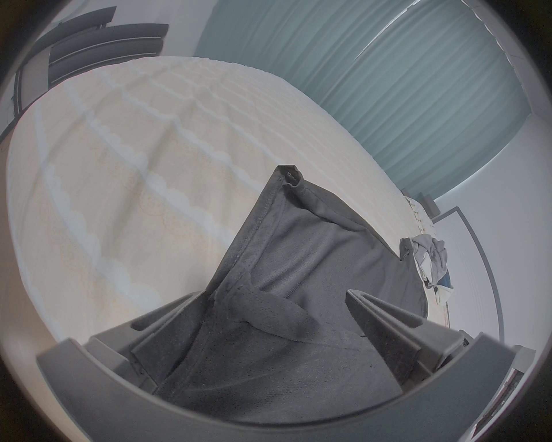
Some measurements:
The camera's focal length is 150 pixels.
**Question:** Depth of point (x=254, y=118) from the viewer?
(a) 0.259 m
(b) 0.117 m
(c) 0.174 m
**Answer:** a

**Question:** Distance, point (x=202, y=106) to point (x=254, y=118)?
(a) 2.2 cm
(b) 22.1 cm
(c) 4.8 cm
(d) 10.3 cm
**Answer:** d

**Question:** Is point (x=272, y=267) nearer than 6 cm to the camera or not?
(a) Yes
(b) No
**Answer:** b

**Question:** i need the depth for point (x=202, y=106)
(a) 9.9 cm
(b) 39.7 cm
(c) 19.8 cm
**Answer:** c

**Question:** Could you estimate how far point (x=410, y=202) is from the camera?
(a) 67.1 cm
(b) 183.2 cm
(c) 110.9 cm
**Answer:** c

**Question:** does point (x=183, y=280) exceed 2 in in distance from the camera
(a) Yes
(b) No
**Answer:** a

